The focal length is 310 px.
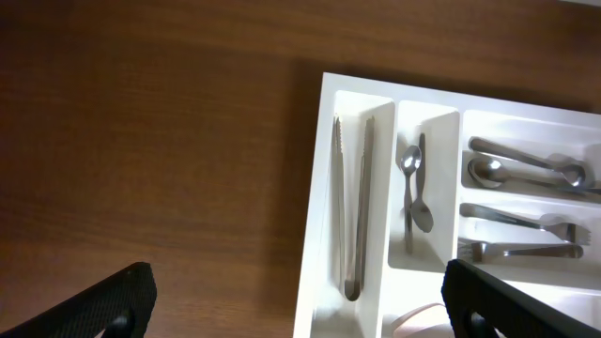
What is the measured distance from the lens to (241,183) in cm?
38.8

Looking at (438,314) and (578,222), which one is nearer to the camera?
(438,314)

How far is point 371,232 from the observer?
38.2 cm

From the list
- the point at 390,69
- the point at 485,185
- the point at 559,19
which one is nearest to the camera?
the point at 485,185

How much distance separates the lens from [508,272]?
379mm

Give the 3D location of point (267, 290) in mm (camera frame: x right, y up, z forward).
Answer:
(-43, -149, 374)

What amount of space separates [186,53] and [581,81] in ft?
1.887

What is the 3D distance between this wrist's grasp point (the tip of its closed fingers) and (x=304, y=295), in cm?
25.7

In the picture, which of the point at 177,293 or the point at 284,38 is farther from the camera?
the point at 284,38

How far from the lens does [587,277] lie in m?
0.400

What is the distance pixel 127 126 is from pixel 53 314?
374 millimetres

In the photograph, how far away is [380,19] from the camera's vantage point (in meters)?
0.436

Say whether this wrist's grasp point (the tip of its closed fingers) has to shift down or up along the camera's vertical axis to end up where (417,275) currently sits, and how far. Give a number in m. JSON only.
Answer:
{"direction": "down", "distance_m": 0.087}

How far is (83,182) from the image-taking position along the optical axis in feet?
1.218

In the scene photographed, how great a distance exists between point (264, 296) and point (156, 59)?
1.097 ft

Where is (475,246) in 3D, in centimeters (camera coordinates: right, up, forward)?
(22.9, -10.1, 39.8)

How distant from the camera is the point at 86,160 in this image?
1.229 feet

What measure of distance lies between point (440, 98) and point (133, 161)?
1.277 ft

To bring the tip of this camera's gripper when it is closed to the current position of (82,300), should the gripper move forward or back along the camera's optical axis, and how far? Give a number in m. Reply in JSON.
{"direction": "back", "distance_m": 0.028}

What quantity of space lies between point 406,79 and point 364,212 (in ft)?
0.645

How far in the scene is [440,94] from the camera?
37.4 cm

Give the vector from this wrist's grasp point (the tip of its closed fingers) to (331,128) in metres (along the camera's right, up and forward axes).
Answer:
(0.035, 0.083, 0.264)

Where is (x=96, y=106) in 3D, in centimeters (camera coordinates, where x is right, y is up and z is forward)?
(-26.1, 8.0, 38.4)

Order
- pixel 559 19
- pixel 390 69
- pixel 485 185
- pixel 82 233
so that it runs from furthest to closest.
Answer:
1. pixel 559 19
2. pixel 390 69
3. pixel 485 185
4. pixel 82 233

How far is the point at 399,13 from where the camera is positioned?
440mm

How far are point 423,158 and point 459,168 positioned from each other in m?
0.056
